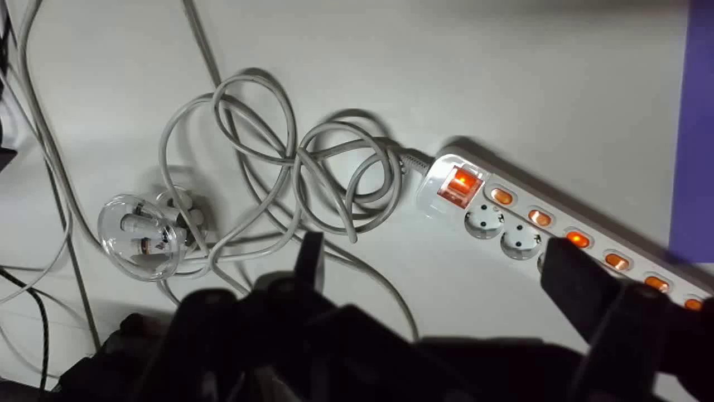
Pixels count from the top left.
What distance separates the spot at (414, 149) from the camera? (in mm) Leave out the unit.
456

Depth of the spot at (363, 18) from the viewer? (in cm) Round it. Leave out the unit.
42

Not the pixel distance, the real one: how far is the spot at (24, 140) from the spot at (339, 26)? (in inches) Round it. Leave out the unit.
19

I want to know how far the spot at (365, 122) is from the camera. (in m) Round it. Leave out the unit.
0.46

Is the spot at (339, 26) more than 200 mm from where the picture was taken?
Yes

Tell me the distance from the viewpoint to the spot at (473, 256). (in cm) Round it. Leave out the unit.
48

